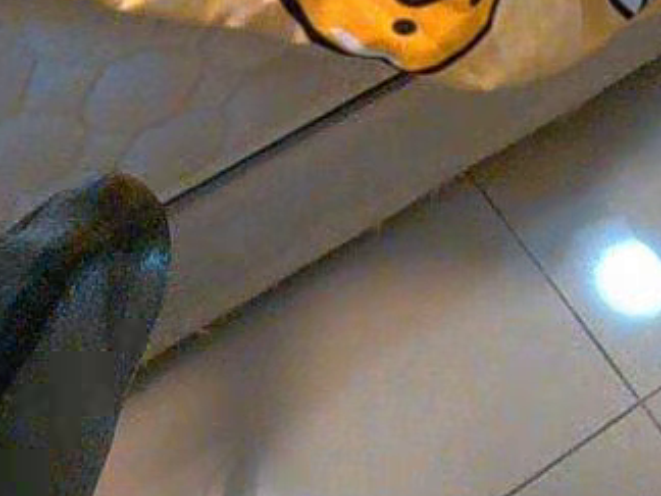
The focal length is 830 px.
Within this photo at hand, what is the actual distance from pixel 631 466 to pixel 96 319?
0.699 metres

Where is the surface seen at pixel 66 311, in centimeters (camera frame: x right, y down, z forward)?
(-2.3, 0.5, 7.4)

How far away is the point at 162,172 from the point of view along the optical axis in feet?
1.566

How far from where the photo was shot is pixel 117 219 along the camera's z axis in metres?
0.090

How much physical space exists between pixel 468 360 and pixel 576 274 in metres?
0.129

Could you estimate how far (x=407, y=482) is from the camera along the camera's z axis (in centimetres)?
71.2

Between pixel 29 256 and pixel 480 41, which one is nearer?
pixel 29 256

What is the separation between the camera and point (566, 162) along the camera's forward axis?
796mm

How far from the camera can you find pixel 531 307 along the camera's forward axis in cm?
75.1

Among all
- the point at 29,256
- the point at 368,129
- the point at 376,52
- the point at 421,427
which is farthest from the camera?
the point at 421,427

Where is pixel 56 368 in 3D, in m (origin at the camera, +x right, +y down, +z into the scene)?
(-0.023, 0.010, 0.073)

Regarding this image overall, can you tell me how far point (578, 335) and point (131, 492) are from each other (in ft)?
1.328

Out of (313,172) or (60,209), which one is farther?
(313,172)

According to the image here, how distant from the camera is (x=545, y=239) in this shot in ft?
2.530

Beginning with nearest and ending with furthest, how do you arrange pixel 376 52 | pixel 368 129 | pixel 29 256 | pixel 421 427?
pixel 29 256
pixel 376 52
pixel 368 129
pixel 421 427

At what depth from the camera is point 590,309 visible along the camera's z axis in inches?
29.40

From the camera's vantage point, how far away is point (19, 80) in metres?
0.362

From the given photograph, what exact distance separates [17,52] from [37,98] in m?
0.031

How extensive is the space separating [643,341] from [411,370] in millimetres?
207

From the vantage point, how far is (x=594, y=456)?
70.7cm

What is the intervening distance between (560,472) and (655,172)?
0.299 metres

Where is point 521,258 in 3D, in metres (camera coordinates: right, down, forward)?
(0.176, 0.009, 0.766)

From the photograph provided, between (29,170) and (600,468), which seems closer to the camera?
(29,170)
